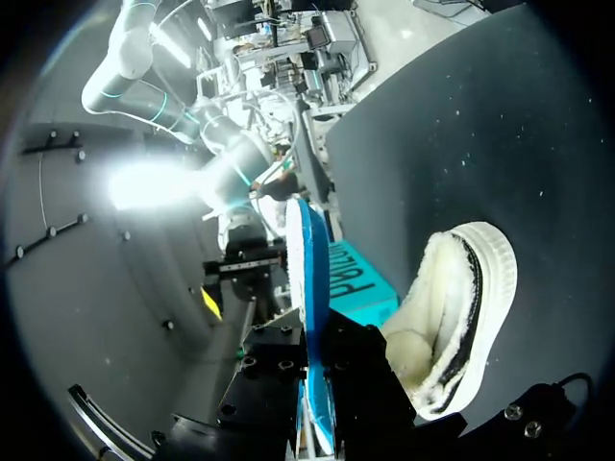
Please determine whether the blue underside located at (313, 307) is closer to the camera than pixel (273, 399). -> No
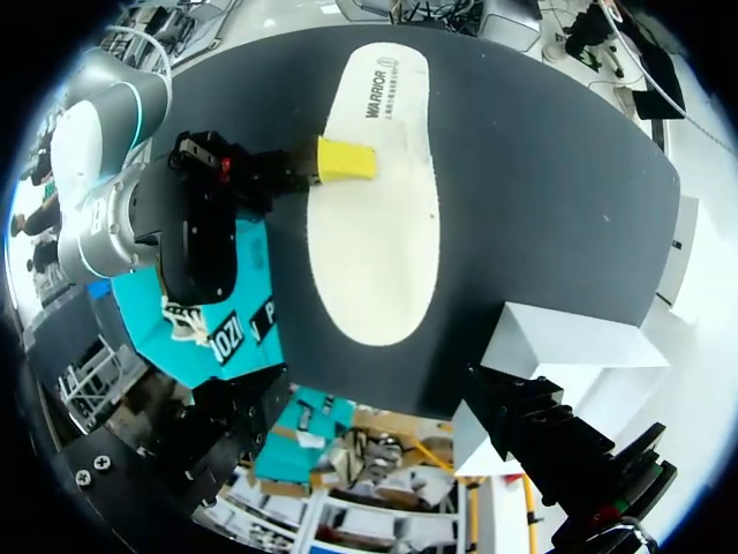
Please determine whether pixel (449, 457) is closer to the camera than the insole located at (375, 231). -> No
